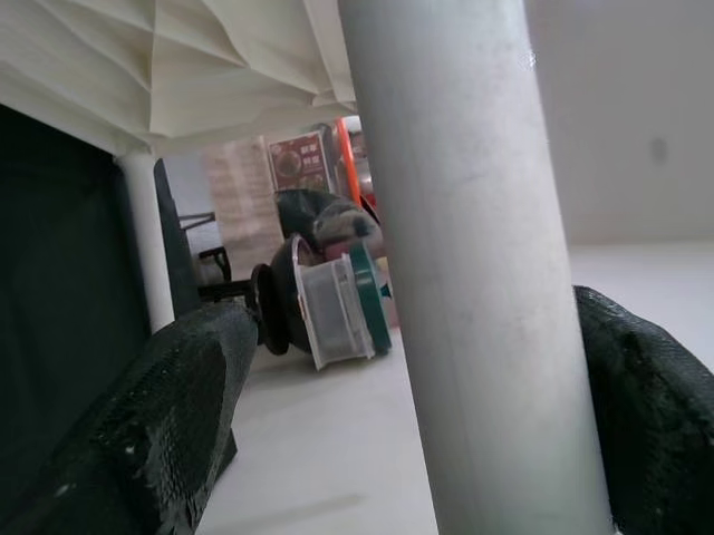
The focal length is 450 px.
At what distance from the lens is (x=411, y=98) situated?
0.064 metres

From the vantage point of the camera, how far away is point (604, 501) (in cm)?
6.9

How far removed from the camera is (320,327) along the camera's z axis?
3.575 ft

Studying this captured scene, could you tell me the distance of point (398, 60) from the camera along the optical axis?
0.211 feet

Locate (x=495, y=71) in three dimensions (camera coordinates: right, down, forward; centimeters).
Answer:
(1.9, -2.6, 6.3)

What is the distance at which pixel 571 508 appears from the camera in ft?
0.221

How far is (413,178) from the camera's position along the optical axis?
0.217 feet

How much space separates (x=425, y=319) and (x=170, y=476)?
0.043 metres

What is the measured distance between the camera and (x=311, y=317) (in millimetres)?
1089

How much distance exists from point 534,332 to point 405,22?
48 millimetres

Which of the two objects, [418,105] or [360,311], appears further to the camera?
[360,311]

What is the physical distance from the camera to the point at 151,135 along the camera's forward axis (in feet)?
1.968

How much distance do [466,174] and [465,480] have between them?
47mm

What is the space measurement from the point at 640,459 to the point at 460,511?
28mm

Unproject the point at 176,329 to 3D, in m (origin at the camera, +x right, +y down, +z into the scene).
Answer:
(-0.031, 0.011, 0.077)

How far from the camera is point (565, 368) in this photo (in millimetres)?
67

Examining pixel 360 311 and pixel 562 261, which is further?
pixel 360 311

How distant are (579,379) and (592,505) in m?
0.019

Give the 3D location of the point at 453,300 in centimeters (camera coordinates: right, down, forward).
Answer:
(1.4, 0.6, 6.6)
